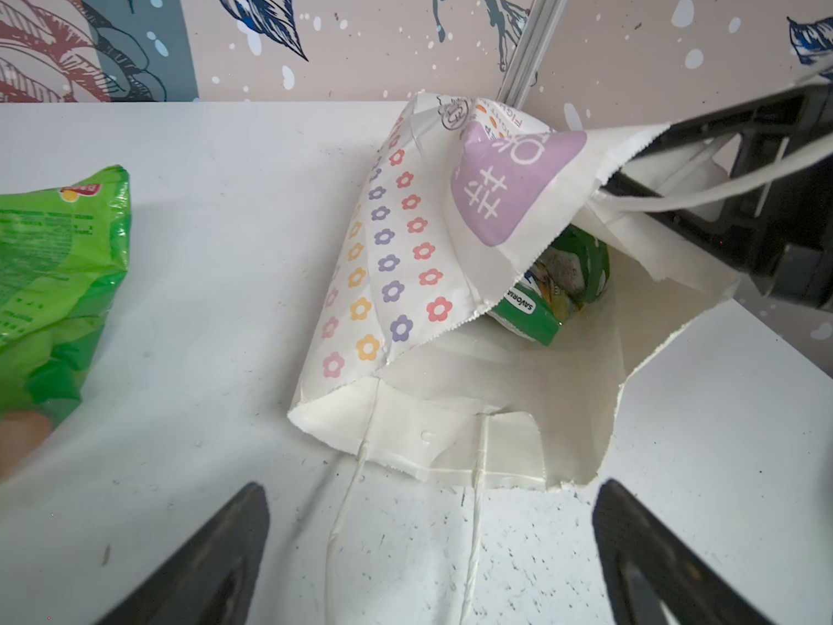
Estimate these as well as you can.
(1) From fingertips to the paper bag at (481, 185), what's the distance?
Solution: Distance is 5.5in.
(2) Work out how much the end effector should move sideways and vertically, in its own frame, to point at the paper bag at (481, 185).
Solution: To center the paper bag at (481, 185) on the tool axis, the gripper moves 1.1in to the right and 1.8in up.
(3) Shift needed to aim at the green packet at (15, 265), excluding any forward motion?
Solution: Needs 8.5in to the left and 0.4in up to point at the green packet at (15, 265).
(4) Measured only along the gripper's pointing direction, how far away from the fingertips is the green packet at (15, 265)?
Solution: About 4.5in along the axis.
